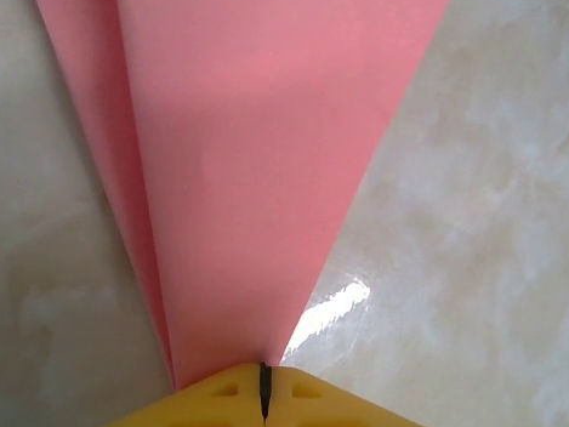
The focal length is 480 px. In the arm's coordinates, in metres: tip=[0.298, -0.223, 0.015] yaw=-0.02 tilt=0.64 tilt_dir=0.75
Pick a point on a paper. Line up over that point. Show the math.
Paper: at (269, 142)
Spot straight below the gripper: (257, 387)
Offset right in the picture ≈ 0.000 m
Offset up in the picture ≈ 0.049 m
Picture right, in the arm's axes = (cos(yaw), sin(yaw)) = (cos(-0.02), sin(-0.02)) = (1.000, -0.020)
Picture up, in the arm's axes = (-sin(yaw), cos(yaw)) = (0.020, 1.000)
Move = offset right × picture right + offset up × picture up = 0.000 × (1.000, -0.020) + 0.049 × (0.020, 1.000) = (0.001, 0.049) m
Target = tip + move = (0.298, -0.223) + (0.001, 0.049) = (0.299, -0.174) m
Length of the move = √(0.001² + 0.049²) = 0.049 m
Lined up before the move (within 0.02 m)? 0.049 ≥ 0.02, so no
